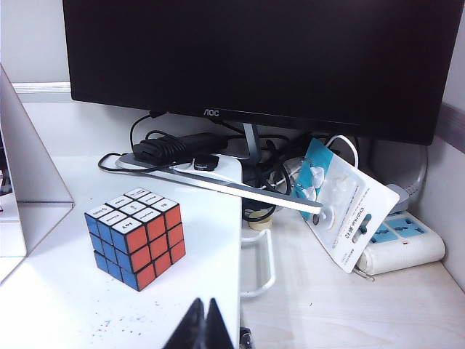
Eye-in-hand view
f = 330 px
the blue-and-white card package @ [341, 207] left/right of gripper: Right.
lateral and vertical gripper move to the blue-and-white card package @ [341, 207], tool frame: Right 12.9 cm; down 15.8 cm.
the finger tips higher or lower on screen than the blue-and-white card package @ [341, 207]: Lower.
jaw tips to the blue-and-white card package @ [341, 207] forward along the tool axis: 25.4 cm.
